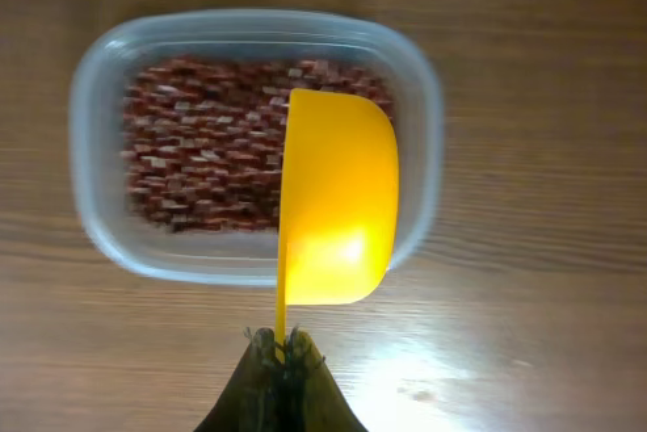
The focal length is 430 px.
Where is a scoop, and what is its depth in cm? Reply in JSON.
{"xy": [339, 193], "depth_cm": 10.1}
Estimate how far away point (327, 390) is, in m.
0.066
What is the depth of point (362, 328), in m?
0.277
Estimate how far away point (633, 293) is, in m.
0.280
